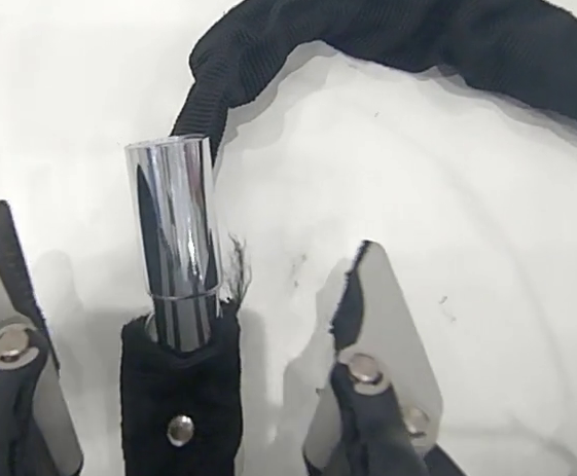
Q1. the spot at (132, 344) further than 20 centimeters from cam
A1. No

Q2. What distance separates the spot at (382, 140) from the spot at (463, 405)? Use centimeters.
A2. 7.7

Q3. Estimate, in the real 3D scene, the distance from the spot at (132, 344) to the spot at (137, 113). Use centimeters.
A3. 7.7

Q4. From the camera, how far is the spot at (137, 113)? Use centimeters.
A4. 15.1

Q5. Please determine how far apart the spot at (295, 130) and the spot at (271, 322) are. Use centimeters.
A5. 5.9

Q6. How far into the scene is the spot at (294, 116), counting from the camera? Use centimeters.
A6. 15.5

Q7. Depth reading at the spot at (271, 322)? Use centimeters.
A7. 13.8

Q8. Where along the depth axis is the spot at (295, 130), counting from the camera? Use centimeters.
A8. 15.4

